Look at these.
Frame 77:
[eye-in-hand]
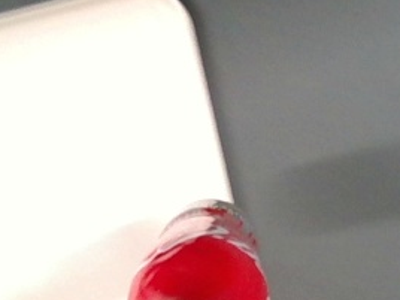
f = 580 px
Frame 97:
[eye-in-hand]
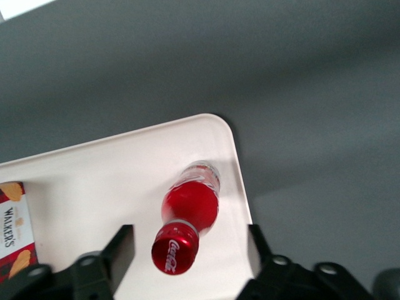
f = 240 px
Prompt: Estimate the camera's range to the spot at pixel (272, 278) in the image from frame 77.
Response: 0.43 m.

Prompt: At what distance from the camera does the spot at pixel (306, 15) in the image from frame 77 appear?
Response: 0.39 m.

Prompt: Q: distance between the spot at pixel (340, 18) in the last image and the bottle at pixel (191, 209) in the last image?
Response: 0.29 m.

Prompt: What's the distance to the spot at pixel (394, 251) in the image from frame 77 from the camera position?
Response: 0.42 m.

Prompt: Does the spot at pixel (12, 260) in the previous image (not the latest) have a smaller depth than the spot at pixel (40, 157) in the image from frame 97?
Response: No.

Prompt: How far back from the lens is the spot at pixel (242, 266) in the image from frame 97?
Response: 0.33 m.

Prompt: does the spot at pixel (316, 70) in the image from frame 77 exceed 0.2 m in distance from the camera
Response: Yes.

